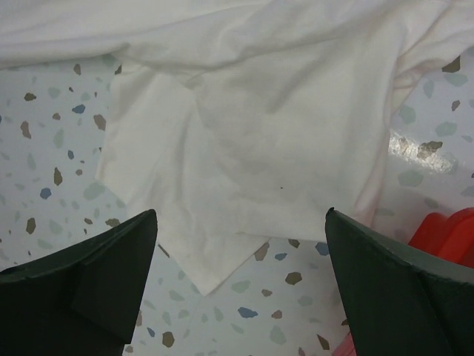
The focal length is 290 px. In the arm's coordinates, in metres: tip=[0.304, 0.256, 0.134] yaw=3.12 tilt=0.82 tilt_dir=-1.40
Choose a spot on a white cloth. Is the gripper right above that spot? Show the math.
White cloth: at (254, 107)
Where the gripper would land: (268, 191)
Offset right in the image ≈ -0.013 m
Offset up in the image ≈ 0.077 m
Image right, in the arm's axes = (cos(yaw), sin(yaw)) = (cos(3.12), sin(3.12)) = (-1.000, 0.022)
Image up, in the arm's axes = (-sin(yaw), cos(yaw)) = (-0.022, -1.000)
Move = offset right × image right + offset up × image up = -0.013 × (-1.000, 0.022) + 0.077 × (-0.022, -1.000) = (0.011, -0.077) m
New position = tip + move = (0.304, 0.256) + (0.011, -0.077) = (0.315, 0.179) m
Distance to move = √(0.011² + (-0.077)²) = 0.078 m
Lined up (within 0.02 m)? 0.078 ≥ 0.02, so no
